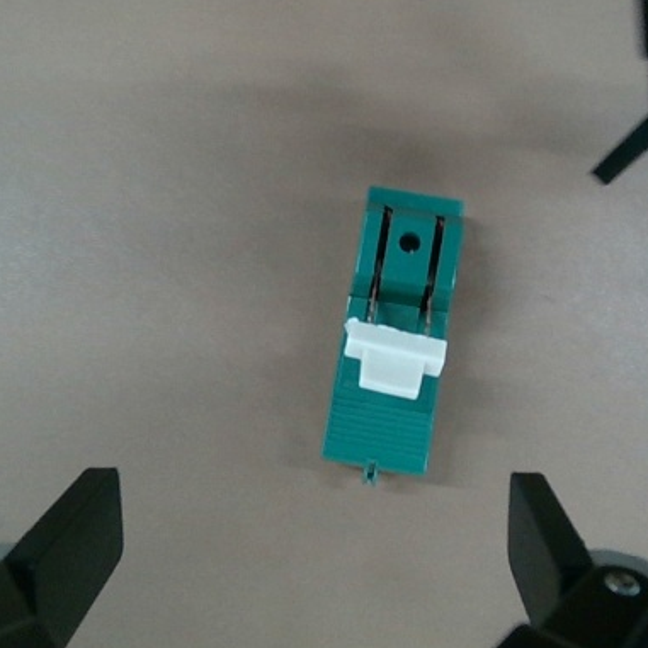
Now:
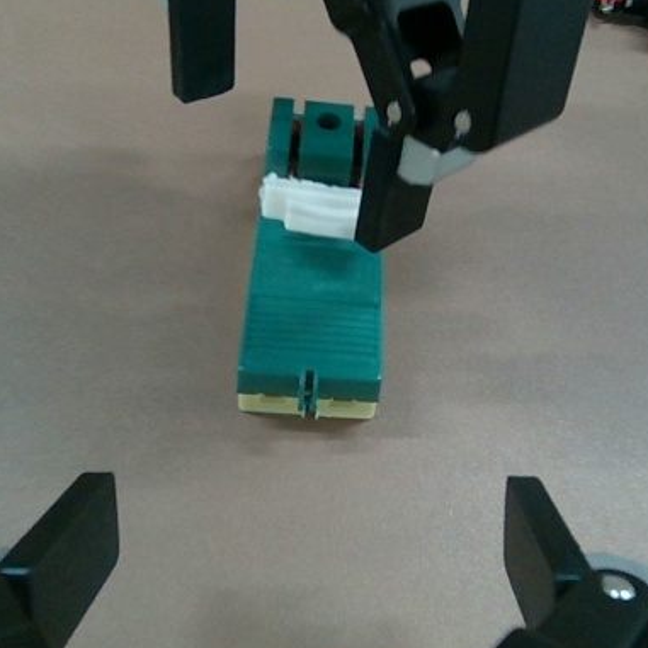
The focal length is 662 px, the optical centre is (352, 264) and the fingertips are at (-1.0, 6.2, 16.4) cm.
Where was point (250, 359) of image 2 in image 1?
[330, 447]
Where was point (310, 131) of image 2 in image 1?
[392, 253]
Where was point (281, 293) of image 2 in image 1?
[356, 400]
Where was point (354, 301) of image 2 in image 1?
[412, 408]
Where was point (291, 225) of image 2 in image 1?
[365, 370]
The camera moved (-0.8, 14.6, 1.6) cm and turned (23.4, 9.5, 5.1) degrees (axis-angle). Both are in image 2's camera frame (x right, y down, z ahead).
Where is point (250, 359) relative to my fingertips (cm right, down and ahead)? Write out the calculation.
Match in image 1: (330, 447)
Lens distortion: small
Without the rotation = (330, 447) rotated by (-23.4, -9.5, -5.1) degrees = (233, 813)
Shift in y = 813 − 359 = 454 px
Pixels from centre = 813 − 264 = 549 px
Depth = (focal length × move down − pixels from centre × move ahead) ÷ shift = (662 × 14.6 − 549 × 1.6) ÷ 454 = (9665.2 − 878.4) ÷ 454 = 8786.8 ÷ 454 = 19.4 cm
Right of the camera = (x − centre x) × depth ÷ focal length = (250 − 352) × 19.4 ÷ 662 = -3.0 cm
Down from the camera = (y − centre y) × depth ÷ focal length = (359 − 264) × 19.4 ÷ 662 = 2.8 cm
From the fingertips = (right, down, depth) − fingertips = (-3.0, 2.8, 19.4) − (-1.0, 6.2, 16.4) = (-2.0, -3.4, 3.0) cm
Between the fingers? no
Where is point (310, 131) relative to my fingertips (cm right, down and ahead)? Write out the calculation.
Match in image 1: (392, 253)
Lens distortion: small
Without the rotation = (392, 253) rotated by (-23.4, -9.5, -5.1) degrees = (291, 540)
Shift in y = 540 − 131 = 409 px
Pixels from centre = 540 − 264 = 276 px
Depth = (focal length × move down − pixels from centre × move ahead) ÷ shift = (662 × 14.6 − 276 × 1.6) ÷ 409 = (9665.2 − 441.6) ÷ 409 = 9223.6 ÷ 409 = 22.6 cm
Right of the camera = (x − centre x) × depth ÷ focal length = (310 − 352) × 22.6 ÷ 662 = -1.4 cm
Down from the camera = (y − centre y) × depth ÷ focal length = (131 − 264) × 22.6 ÷ 662 = -4.5 cm
From the fingertips = (right, down, depth) − fingertips = (-1.4, -4.5, 22.6) − (-1.0, 6.2, 16.4) = (-0.4, -10.7, 6.2) cm
Between the fingers? no
